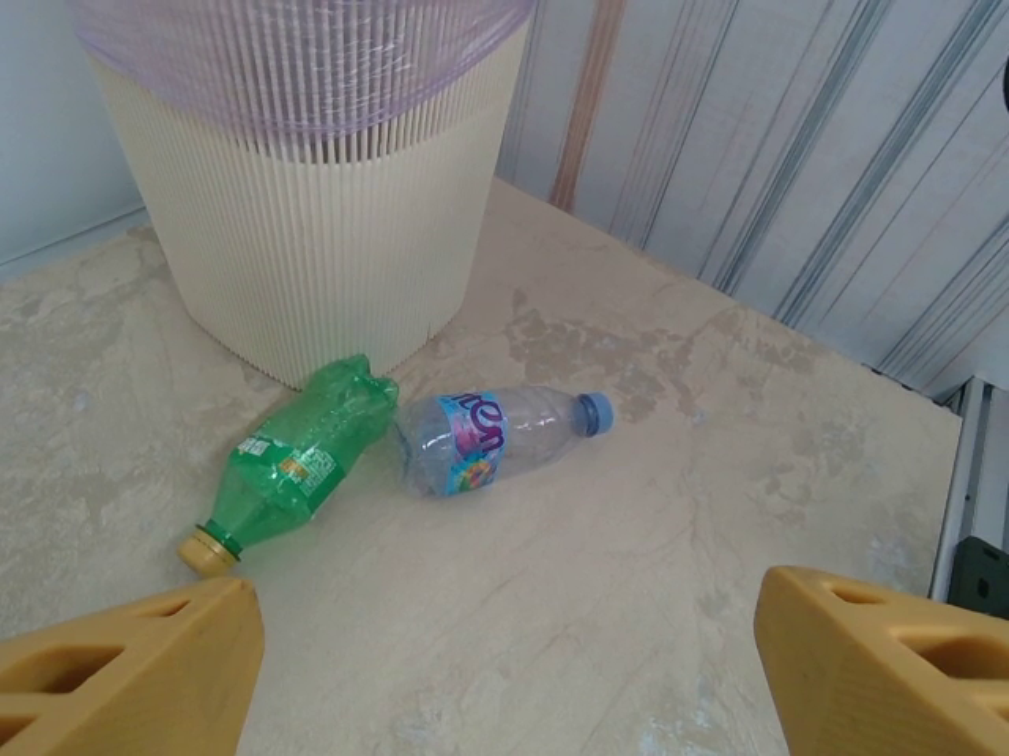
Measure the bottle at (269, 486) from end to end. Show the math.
Physical size ≈ 15.4 cm
Edges: (195, 570), (370, 373)
Size in the image = √((370 − 195)² + (570 − 373)²) = 264 px
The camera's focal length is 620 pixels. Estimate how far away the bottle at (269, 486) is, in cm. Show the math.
Distance = focal length × physical size / size in the image = 620 × 15.4 / 264 = 36.2 cm
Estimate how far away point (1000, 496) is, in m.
0.50
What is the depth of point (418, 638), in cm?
35.4
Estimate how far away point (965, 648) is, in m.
0.07
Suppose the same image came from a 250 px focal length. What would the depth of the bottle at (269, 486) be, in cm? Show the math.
Distance = focal length × physical size / size in the image = 250 × 15.4 / 264 = 14.6 cm
